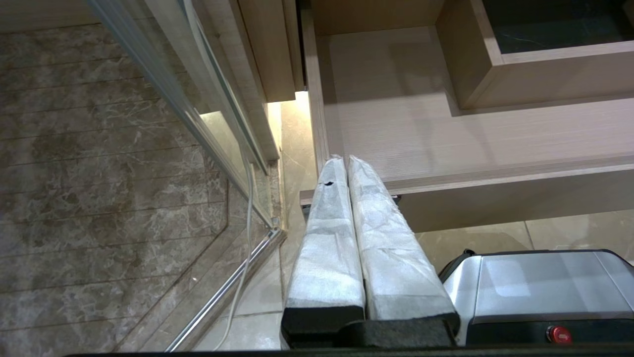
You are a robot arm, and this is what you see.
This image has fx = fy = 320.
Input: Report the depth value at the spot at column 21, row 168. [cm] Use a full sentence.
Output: The distance between the lens and the spot at column 21, row 168 is 81.6 centimeters.
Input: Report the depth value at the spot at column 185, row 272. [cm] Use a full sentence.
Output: The distance between the lens and the spot at column 185, row 272 is 70.3 centimeters.
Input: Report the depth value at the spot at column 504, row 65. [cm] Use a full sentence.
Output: The distance between the lens and the spot at column 504, row 65 is 45.2 centimeters.
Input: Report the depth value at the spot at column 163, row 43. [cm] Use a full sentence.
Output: The distance between the lens and the spot at column 163, row 43 is 24.9 centimeters.
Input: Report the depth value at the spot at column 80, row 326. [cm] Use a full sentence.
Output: The distance between the lens and the spot at column 80, row 326 is 67.6 centimeters.
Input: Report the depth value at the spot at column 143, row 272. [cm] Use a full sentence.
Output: The distance between the lens and the spot at column 143, row 272 is 70.5 centimeters.
